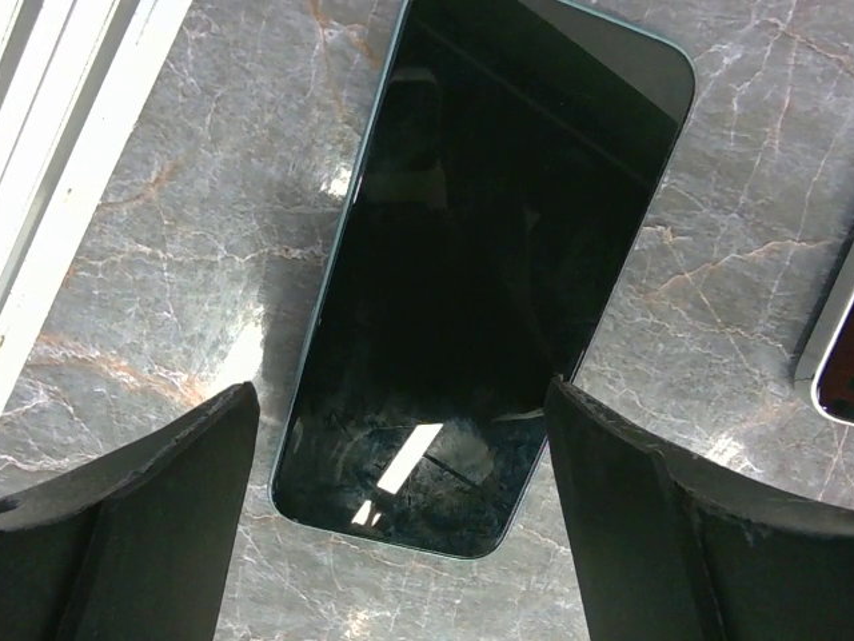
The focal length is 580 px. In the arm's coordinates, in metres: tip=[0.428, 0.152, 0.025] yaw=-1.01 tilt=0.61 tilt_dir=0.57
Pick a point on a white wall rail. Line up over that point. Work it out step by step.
White wall rail: pixel (8, 227)
Where the gripper would land: (403, 384)
Gap right in the image: about -0.102 m
Gap up in the image: about 0.042 m
Image right, in the arm's axes = (cos(yaw), sin(yaw)) = (cos(-1.01), sin(-1.01)) = (0.532, -0.847)
Image up, in the arm's axes = (-sin(yaw), cos(yaw)) = (0.847, 0.532)
Move = gap right * image right + gap up * image up = -0.102 * (0.532, -0.847) + 0.042 * (0.847, 0.532) = (-0.019, 0.109) m
Target = tip + move = (0.428, 0.152) + (-0.019, 0.109) = (0.409, 0.261) m
Length of the move = sqrt((-0.019)^2 + 0.109^2) = 0.111 m
Lined up to begin with (within 0.02 m)? 0.111 >= 0.02, so no
